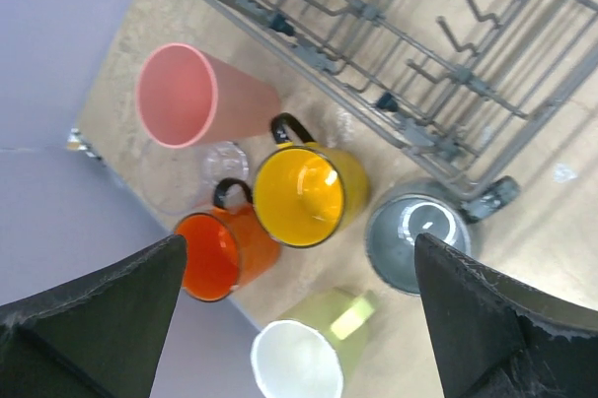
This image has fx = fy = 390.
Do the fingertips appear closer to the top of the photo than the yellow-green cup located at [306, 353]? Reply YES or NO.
YES

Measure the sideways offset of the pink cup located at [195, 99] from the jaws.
Left: 0.116 m

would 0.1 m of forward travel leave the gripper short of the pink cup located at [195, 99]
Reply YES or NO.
YES

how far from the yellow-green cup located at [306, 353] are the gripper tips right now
0.267 m

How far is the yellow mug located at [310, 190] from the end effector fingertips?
0.264 m

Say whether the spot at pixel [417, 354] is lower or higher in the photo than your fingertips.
Lower

